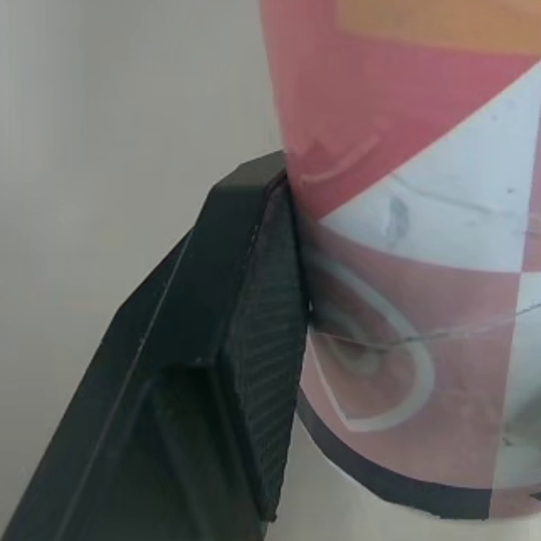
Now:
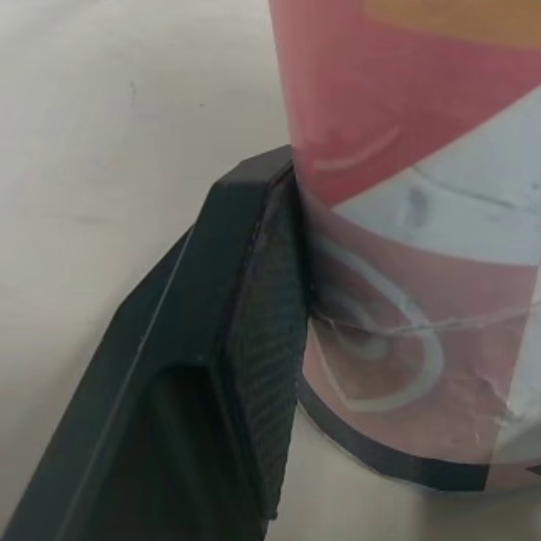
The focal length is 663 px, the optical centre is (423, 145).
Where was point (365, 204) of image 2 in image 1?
moved
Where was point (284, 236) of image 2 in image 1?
on the gripper
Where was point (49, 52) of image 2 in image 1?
out of view
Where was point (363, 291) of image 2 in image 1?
on the gripper
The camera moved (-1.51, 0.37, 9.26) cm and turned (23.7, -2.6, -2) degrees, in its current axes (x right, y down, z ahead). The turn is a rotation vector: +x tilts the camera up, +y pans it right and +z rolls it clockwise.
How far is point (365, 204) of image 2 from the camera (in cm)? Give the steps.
Same point in image 1: it moved, so can't triangulate
Depth by eye ≈ 6.8 cm
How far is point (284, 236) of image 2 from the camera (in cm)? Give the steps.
Same point in image 1: it moves with the camera, so can't triangulate
Depth by eye ≈ 7.6 cm
